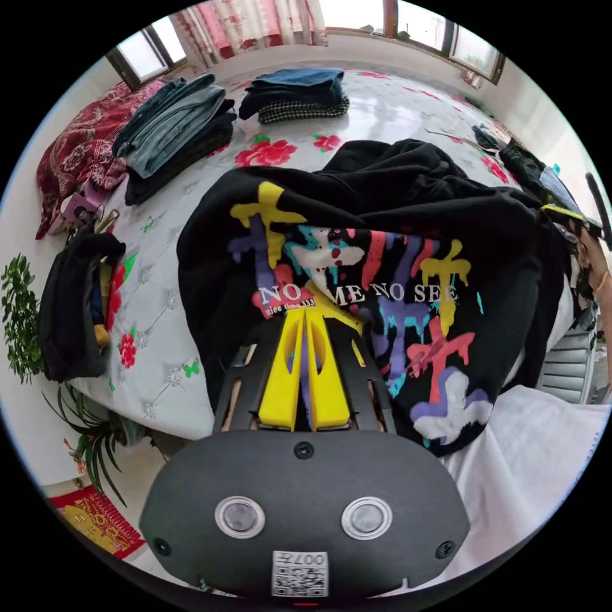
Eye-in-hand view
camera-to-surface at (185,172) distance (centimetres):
43.4
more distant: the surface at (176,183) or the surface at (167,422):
surface at (176,183)
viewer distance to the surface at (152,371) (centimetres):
32.6
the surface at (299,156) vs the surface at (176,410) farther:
surface at (299,156)
